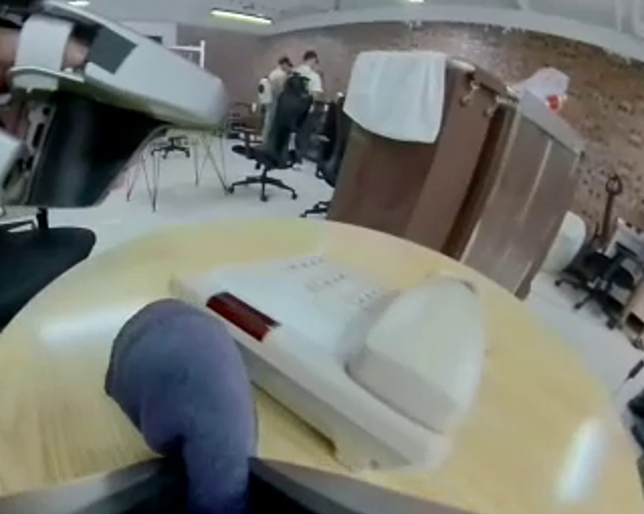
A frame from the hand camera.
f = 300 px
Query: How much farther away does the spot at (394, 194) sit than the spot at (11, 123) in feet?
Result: Around 3 ft
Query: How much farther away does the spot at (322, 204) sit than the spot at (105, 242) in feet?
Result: Around 4 ft
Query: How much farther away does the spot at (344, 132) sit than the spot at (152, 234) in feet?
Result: Around 6 ft
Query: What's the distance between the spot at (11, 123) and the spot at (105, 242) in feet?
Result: Around 7 ft
